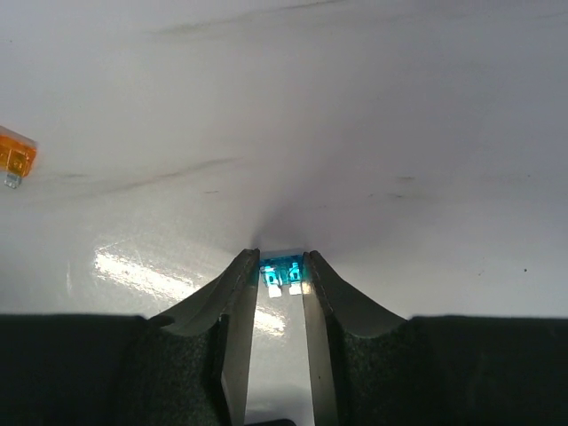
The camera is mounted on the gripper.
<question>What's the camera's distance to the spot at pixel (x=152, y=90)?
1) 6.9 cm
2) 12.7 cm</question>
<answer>2</answer>
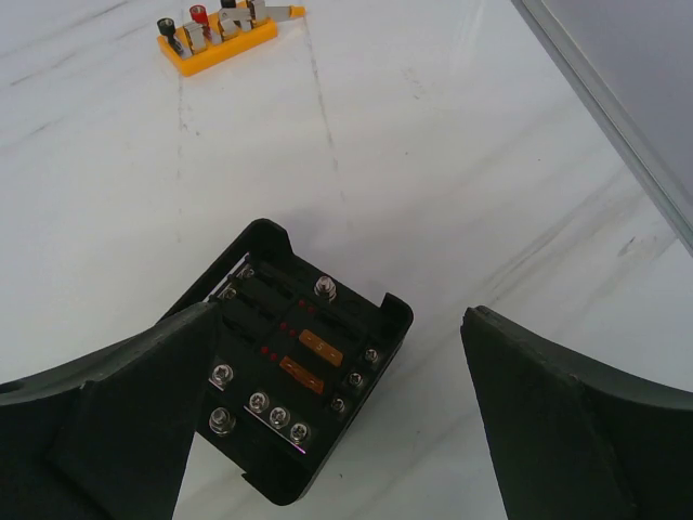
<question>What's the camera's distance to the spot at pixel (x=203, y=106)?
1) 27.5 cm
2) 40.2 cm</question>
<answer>1</answer>
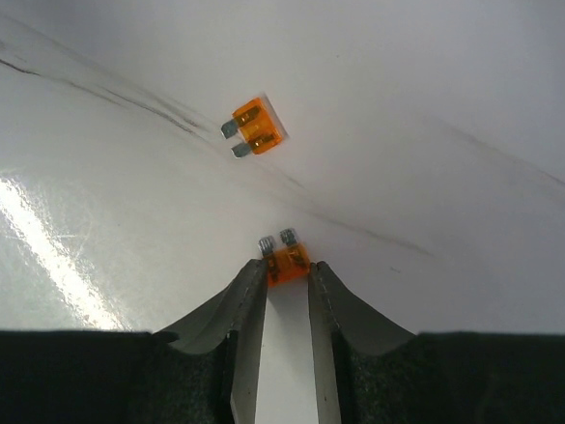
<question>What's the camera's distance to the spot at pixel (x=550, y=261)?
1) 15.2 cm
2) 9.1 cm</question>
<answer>1</answer>
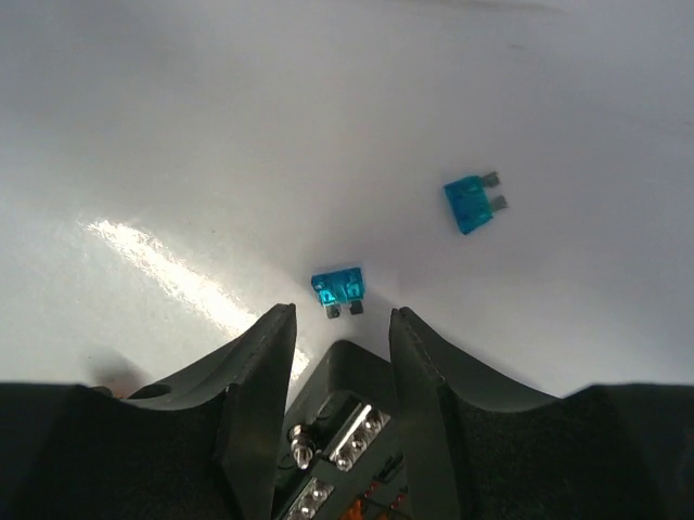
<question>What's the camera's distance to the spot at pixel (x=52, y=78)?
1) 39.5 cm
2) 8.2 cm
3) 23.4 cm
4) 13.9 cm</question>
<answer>4</answer>
